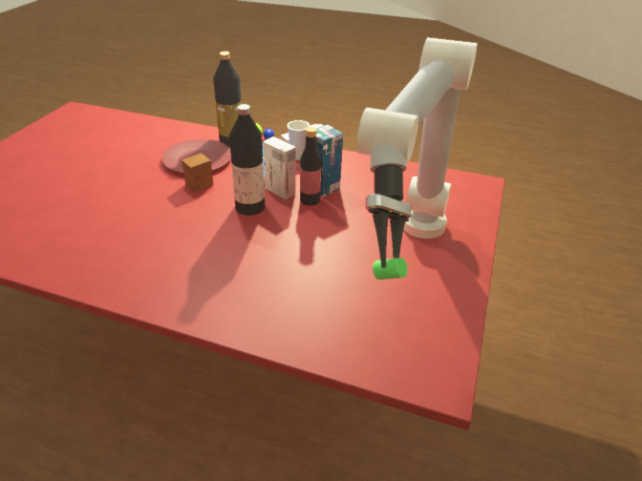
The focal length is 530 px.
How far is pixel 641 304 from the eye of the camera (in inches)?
90.39

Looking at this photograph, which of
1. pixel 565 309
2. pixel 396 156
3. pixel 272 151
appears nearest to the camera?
pixel 396 156

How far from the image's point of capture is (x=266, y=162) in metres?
1.571

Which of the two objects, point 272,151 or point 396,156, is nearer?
point 396,156

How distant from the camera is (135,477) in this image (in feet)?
5.295

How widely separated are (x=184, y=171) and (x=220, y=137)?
11.15 inches

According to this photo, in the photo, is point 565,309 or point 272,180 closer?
point 272,180

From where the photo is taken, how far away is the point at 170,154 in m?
1.765

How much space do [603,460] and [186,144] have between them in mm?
1700

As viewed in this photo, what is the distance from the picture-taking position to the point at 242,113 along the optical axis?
135.8 cm

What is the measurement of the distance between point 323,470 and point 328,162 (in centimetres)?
94.7

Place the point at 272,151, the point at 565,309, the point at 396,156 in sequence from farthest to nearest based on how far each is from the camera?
1. the point at 565,309
2. the point at 272,151
3. the point at 396,156

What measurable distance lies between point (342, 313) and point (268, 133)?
0.866 meters

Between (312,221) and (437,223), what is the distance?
0.339 m

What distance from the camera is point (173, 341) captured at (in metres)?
2.049

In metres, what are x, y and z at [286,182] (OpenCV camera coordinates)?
(-0.102, -0.169, 1.552)

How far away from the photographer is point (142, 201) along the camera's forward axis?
5.118ft

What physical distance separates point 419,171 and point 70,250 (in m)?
0.929

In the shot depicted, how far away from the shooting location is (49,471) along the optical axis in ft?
5.300

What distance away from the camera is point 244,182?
4.764 feet

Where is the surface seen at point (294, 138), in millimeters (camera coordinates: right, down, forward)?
(-86, -330, 1724)

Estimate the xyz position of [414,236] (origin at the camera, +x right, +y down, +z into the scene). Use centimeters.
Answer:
(25.1, -1.2, 145.7)
